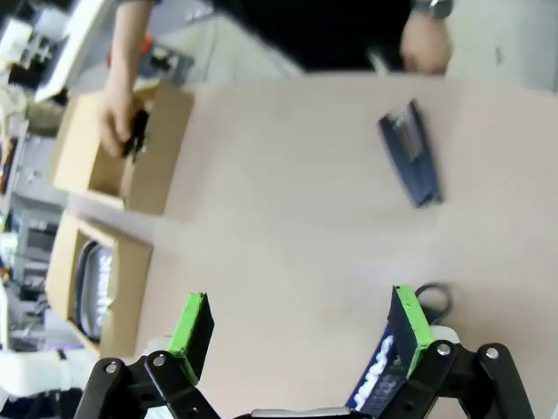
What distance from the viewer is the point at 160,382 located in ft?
0.286

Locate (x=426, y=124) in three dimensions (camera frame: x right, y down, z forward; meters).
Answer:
(0.181, -0.106, 0.361)

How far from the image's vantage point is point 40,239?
1.958 meters

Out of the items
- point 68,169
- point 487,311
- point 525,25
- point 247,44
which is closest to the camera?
point 487,311

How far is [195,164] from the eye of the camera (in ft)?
1.833

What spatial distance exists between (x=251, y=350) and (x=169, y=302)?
192 millimetres

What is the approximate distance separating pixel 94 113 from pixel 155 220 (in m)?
0.299

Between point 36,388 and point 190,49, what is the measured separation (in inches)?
89.85

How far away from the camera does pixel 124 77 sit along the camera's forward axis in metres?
0.442

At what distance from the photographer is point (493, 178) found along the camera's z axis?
309 millimetres

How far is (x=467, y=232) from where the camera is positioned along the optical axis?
0.317 metres

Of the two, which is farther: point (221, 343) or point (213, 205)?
point (213, 205)

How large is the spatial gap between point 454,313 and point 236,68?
1.869 metres

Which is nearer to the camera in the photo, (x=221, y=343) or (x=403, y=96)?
(x=403, y=96)

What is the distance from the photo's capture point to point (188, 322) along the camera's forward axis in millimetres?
117

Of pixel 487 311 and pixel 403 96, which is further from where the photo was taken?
pixel 403 96

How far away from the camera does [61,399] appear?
5.160 ft

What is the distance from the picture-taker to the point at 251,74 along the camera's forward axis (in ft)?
5.790

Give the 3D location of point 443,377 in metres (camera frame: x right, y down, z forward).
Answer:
(0.049, 0.050, 0.079)

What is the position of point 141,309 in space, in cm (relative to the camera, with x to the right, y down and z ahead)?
(-27.0, 19.4, 57.6)

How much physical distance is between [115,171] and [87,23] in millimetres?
1279

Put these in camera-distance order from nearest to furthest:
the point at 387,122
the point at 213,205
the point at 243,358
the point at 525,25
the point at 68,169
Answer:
1. the point at 387,122
2. the point at 243,358
3. the point at 213,205
4. the point at 68,169
5. the point at 525,25

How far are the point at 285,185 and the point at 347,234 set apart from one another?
4.57 inches
